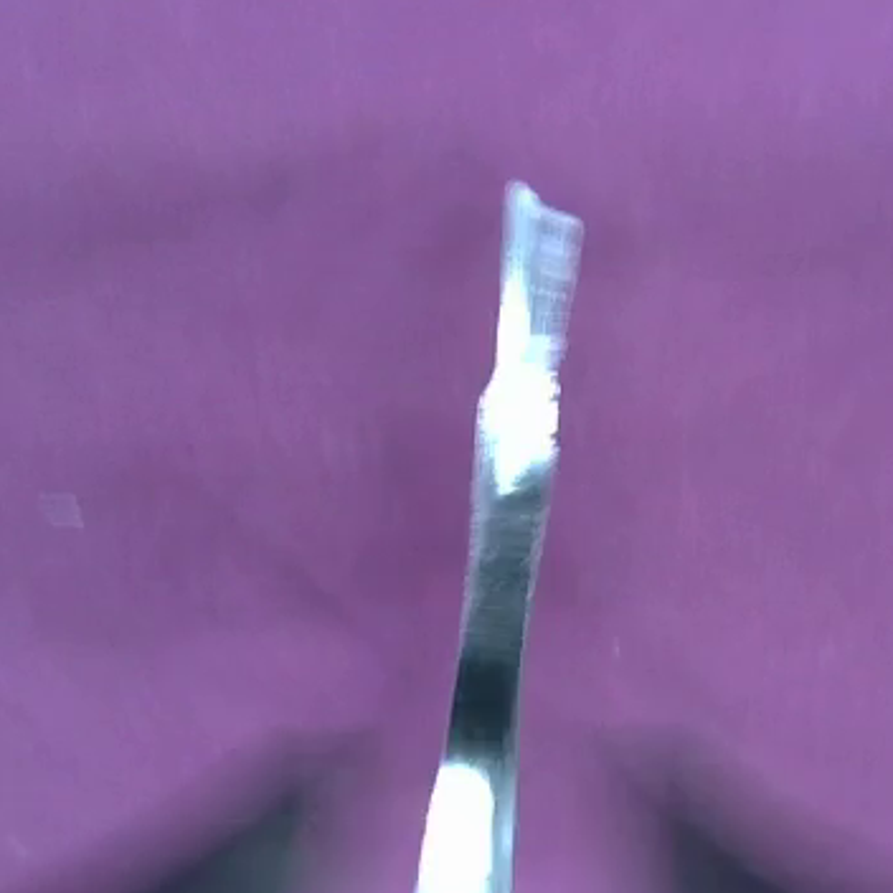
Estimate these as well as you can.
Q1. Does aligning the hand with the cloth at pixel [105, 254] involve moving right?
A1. No

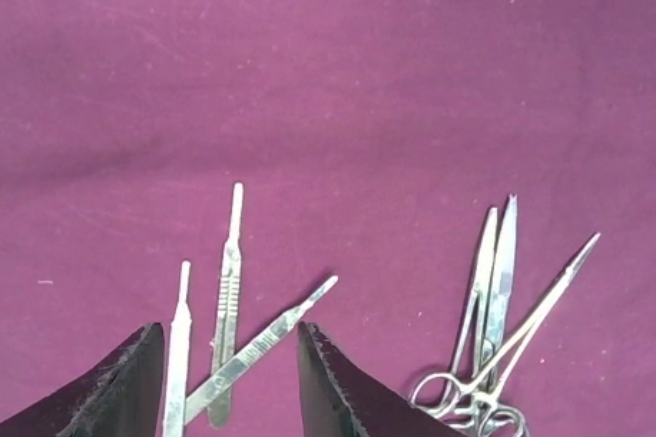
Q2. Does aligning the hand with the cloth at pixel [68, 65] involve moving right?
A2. No

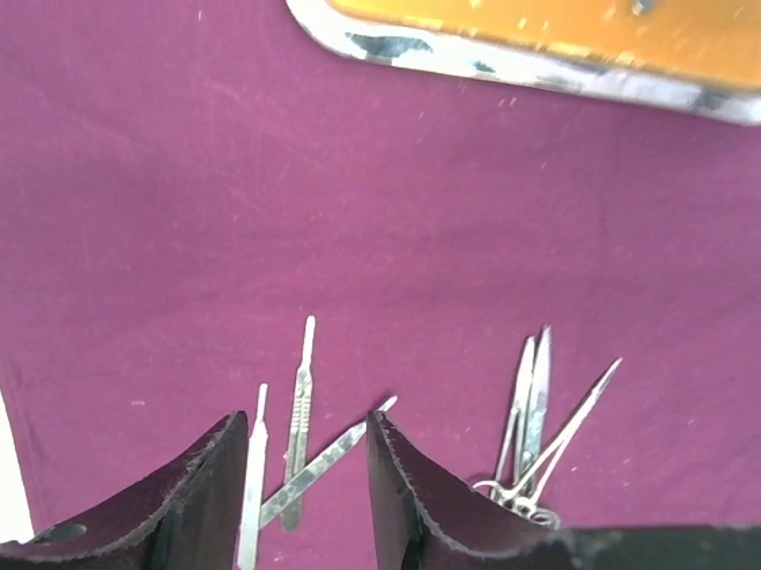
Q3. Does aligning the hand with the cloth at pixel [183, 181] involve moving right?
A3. No

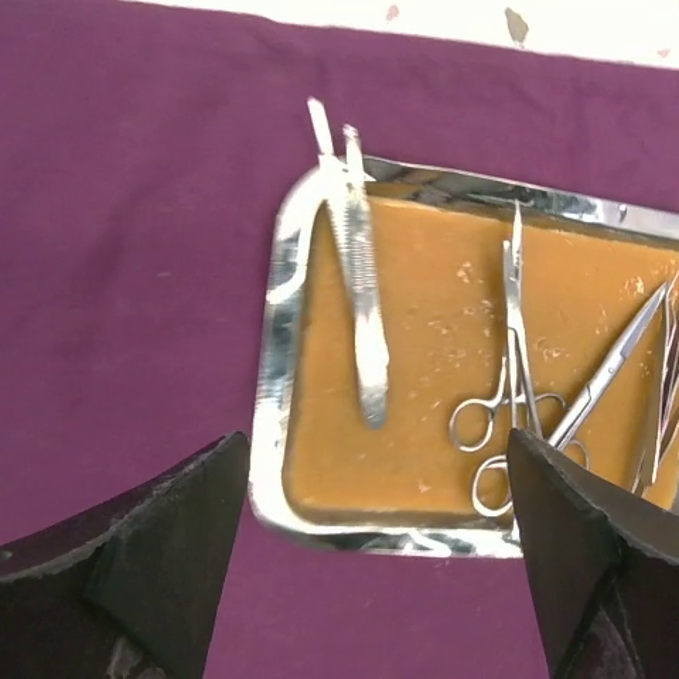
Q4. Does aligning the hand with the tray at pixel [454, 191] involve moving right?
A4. Yes

